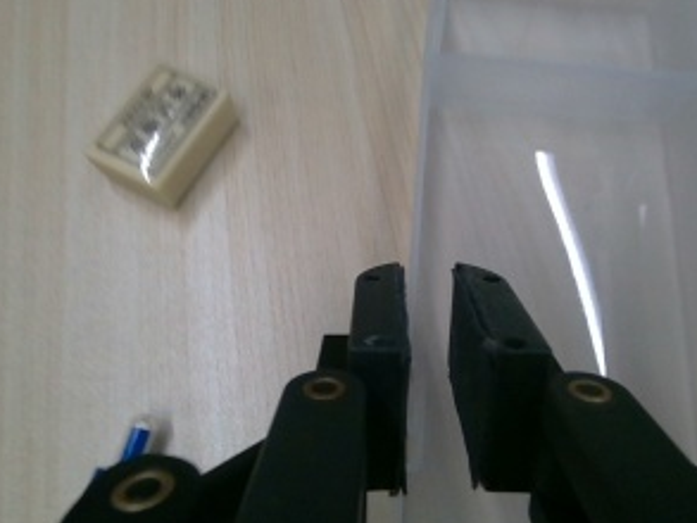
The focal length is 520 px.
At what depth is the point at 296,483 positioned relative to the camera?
5.4 centimetres

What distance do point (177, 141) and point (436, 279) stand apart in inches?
2.84

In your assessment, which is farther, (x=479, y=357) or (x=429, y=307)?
(x=429, y=307)

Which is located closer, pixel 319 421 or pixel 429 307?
pixel 319 421

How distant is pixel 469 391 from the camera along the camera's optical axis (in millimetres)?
81

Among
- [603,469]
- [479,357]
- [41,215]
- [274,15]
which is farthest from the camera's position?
[274,15]

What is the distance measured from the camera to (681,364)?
11.8cm

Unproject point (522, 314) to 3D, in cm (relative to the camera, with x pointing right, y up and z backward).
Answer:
(2.7, -0.8, -7.9)

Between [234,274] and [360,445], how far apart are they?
7.9cm

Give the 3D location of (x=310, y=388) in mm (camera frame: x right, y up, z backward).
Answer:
(-5, -17, -70)

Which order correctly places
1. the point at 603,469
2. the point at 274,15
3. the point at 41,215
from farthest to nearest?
the point at 274,15 → the point at 41,215 → the point at 603,469

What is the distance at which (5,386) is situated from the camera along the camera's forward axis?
0.122m

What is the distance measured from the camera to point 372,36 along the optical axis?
6.09 inches

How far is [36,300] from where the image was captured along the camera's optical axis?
129mm

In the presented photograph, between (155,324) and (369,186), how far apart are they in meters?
0.063

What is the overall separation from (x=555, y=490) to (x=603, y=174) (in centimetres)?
9.9

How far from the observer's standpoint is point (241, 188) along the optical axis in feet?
0.453

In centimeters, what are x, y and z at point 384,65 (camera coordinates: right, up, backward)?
(1.1, 5.7, -15.1)

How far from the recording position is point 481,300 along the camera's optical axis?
83 mm

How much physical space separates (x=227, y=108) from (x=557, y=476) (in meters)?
0.115

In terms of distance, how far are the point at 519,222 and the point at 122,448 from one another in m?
0.109

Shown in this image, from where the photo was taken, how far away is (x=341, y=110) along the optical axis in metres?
0.146
